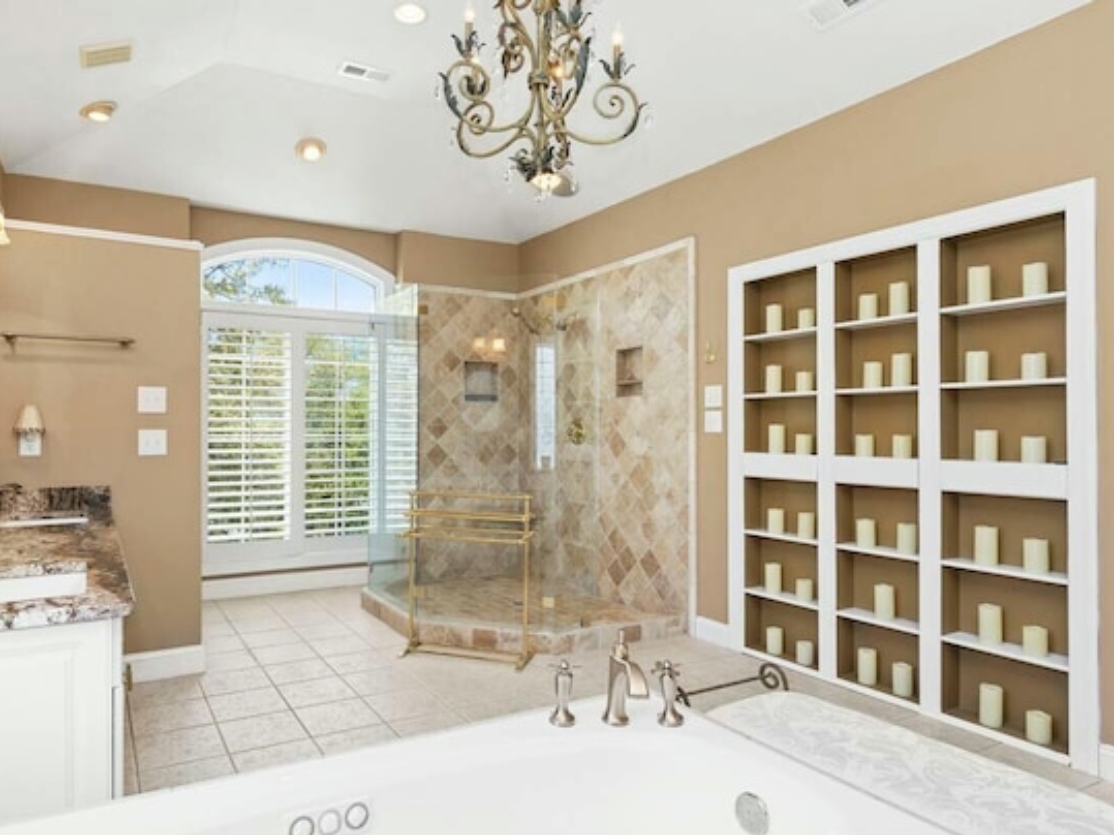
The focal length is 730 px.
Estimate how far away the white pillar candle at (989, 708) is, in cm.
303.3
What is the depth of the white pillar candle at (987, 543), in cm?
302.7
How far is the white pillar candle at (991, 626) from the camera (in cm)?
302.3
